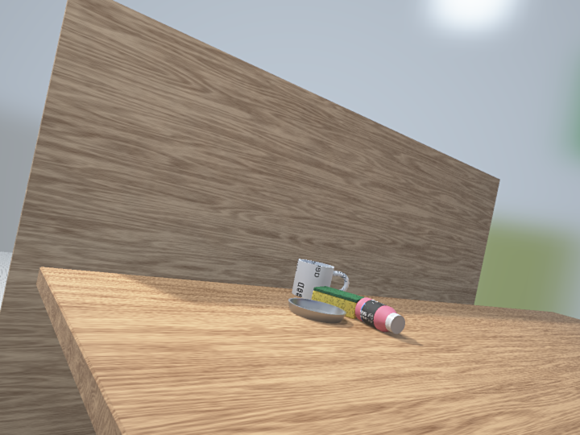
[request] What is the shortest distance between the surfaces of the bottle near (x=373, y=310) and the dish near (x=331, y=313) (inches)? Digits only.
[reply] 0.9
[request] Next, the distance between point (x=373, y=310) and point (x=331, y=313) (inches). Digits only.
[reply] 3.1
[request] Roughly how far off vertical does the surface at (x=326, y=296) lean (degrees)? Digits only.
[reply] 2
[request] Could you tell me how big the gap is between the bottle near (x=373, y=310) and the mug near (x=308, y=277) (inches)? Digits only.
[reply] 5.0
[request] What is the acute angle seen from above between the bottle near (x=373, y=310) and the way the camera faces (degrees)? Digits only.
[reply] 28
